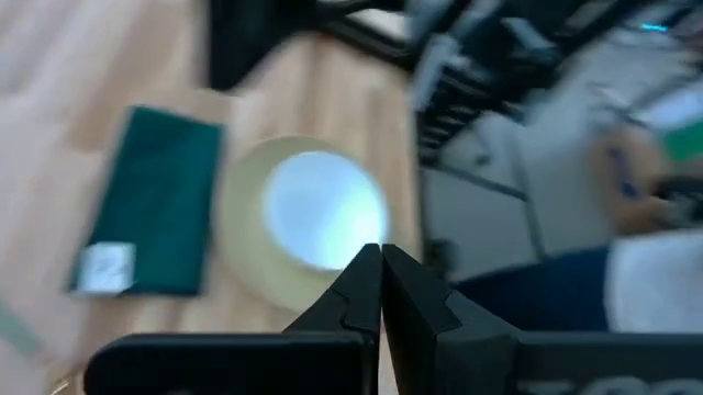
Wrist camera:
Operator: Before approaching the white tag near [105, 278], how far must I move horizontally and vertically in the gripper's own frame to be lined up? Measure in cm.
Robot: The gripper should go 25.4 centimetres to the left and 13.4 centimetres down.
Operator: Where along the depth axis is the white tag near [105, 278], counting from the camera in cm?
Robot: The depth is 34.5 centimetres.
